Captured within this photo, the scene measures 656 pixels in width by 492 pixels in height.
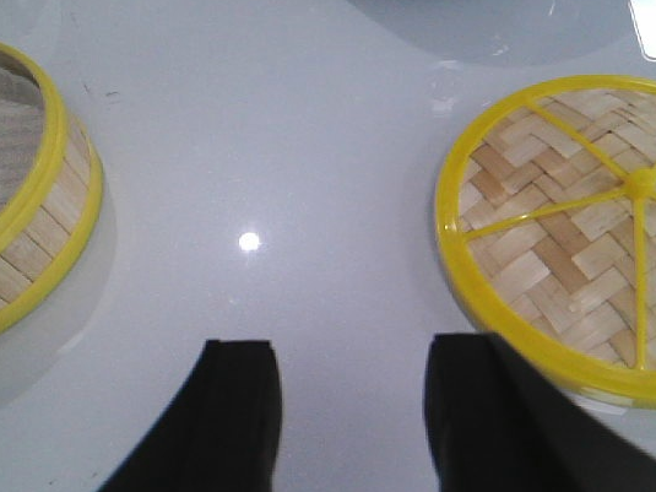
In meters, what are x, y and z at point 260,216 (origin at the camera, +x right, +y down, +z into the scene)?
(-0.045, -0.020, 0.402)

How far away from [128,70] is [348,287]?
0.871 feet

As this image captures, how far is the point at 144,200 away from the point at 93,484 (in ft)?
0.589

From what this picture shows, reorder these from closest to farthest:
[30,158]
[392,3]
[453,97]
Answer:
[30,158] < [453,97] < [392,3]

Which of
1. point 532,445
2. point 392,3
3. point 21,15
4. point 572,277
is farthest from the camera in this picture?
point 21,15

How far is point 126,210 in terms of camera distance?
1.363ft

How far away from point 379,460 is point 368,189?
0.172 metres

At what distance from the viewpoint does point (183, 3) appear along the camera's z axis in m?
0.520

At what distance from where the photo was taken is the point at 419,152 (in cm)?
41.6

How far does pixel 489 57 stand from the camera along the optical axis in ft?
1.488

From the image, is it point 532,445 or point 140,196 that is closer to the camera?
point 532,445

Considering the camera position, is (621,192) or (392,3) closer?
(621,192)

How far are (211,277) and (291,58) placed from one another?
0.644ft

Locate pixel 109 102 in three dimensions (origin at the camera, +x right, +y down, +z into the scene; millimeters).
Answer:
(-168, -111, 468)

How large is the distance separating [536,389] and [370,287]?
279 mm

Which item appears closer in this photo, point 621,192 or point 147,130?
point 621,192

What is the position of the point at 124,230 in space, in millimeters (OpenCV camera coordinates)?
(-136, -11, 408)

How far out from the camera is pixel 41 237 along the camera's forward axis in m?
0.365

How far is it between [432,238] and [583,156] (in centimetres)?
10.2

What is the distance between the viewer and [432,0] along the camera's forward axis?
49.1 cm

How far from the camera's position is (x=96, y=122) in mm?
459

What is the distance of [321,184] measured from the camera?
1.345 ft

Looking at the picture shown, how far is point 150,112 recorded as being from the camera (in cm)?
45.9
